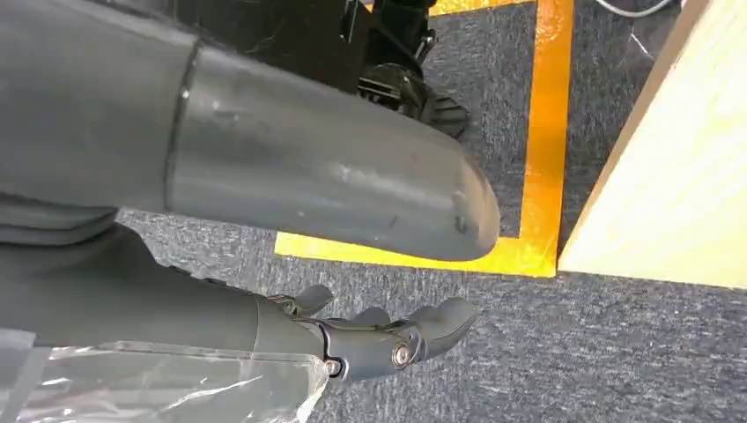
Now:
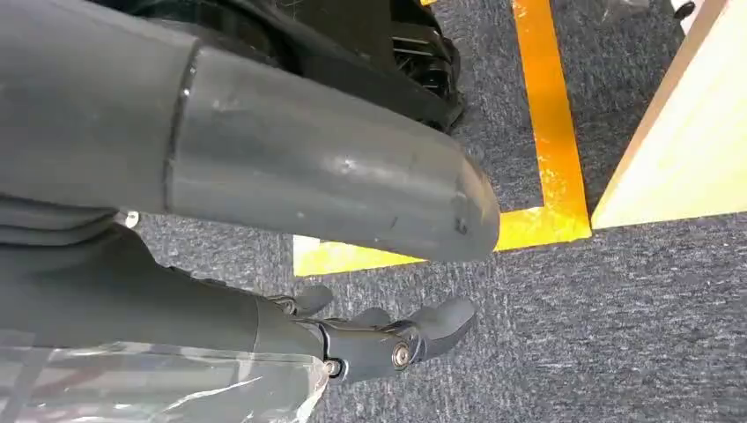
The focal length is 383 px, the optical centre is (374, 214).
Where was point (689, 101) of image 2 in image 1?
[621, 195]
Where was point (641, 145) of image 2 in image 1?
[587, 217]
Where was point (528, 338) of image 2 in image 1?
[475, 359]
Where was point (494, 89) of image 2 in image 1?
[499, 113]
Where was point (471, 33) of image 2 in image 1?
[489, 52]
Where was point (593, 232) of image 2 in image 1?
[557, 273]
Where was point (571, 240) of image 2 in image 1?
[535, 276]
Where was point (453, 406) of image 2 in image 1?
[392, 405]
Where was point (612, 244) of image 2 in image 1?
[572, 288]
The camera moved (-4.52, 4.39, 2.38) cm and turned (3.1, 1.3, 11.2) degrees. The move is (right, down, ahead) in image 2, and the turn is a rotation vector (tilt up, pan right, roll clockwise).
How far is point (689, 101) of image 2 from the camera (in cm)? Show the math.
Match in image 1: (621, 195)
Lens distortion: small
Without the rotation = (621, 195) rotated by (-3.1, -1.3, -11.2) degrees = (602, 170)
Disparity in x = 602 − 689 = -87 px
Pixels from centre = 602 − 374 = 228 px
Depth = (focal length × move right − pixels from centre × move ahead) ÷ disparity = (383 × (-4.52) − 228 × 2.38) ÷ (-87) = (-1731.16 − 542.64) ÷ (-87) = -2273.8 ÷ (-87) = 26.1 cm
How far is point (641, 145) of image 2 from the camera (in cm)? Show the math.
Match in image 1: (587, 217)
Lens distortion: small
Without the rotation = (587, 217) rotated by (-3.1, -1.3, -11.2) degrees = (574, 197)
Disparity in x = 574 − 641 = -67 px
Pixels from centre = 574 − 374 = 200 px
Depth = (focal length × move right − pixels from centre × move ahead) ÷ disparity = (383 × (-4.52) − 200 × 2.38) ÷ (-67) = (-1731.16 − 476) ÷ (-67) = -2207.16 ÷ (-67) = 32.9 cm
